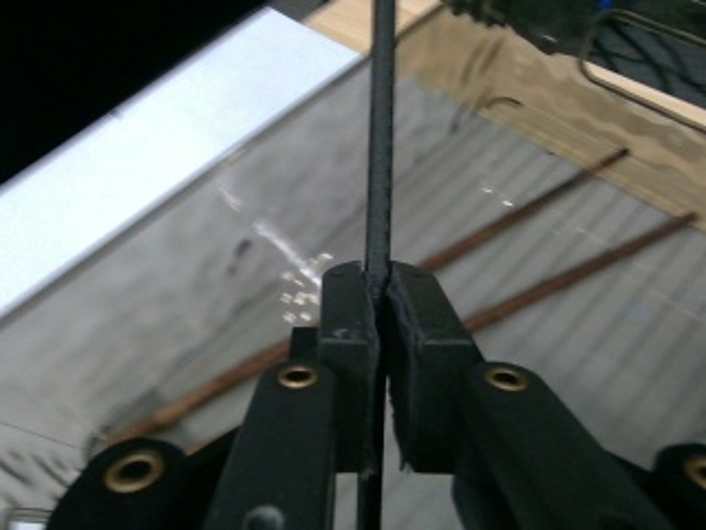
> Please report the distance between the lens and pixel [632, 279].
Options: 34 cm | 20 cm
20 cm
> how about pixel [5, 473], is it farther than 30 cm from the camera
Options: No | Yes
No
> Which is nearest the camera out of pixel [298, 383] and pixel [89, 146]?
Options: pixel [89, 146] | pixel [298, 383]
pixel [298, 383]
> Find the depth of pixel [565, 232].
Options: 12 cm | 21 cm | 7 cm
21 cm
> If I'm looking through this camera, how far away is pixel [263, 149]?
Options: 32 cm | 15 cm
15 cm
